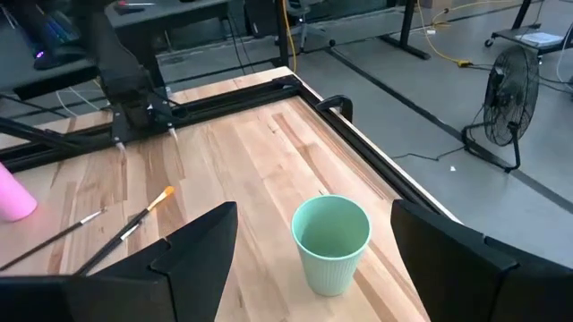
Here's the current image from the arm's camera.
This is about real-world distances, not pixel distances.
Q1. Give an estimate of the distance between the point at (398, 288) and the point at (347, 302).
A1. Estimated: 6.6 cm.

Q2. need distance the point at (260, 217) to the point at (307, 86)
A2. roughly 40.2 cm

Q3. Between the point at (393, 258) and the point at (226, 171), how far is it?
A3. Roughly 31.5 cm.

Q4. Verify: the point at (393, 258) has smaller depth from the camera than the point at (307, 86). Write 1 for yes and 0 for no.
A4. 1

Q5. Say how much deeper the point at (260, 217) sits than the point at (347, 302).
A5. It's 10.5 cm farther away.

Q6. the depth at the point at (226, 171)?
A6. Estimated at 53.0 cm.

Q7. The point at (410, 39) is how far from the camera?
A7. Depth: 325.2 cm.

